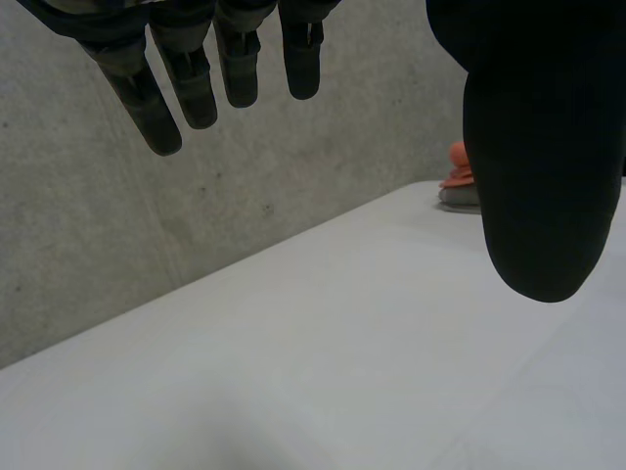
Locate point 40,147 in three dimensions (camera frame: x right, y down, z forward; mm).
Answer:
(-392, -130, 545)

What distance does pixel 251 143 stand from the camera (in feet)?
2.409

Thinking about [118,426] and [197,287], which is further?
[197,287]

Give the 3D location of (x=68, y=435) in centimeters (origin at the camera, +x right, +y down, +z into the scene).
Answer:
(-23.1, 18.6, 35.9)

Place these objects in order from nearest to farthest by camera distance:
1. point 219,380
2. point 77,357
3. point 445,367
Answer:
point 445,367 < point 219,380 < point 77,357

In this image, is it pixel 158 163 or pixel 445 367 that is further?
pixel 158 163

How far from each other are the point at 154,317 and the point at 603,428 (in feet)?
1.787

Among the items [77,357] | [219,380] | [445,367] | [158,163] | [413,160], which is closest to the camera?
[445,367]

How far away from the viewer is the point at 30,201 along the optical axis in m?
0.546

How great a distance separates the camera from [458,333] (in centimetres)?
36.2

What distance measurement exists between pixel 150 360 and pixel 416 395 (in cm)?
31.5

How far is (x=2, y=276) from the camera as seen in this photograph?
21.15 inches

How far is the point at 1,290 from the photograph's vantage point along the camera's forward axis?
1.766ft

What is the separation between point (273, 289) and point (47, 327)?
0.349 meters

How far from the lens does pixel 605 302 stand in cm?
35.2

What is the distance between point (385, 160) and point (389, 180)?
0.053 metres

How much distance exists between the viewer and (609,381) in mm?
272

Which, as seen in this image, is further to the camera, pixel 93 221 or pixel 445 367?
pixel 93 221

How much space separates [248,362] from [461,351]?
0.209 m

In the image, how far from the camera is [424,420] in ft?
0.907

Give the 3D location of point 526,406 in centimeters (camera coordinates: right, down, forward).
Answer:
(14.9, 11.8, 26.7)

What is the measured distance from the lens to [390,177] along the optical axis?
0.959 meters

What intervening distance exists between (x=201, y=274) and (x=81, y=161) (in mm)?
268
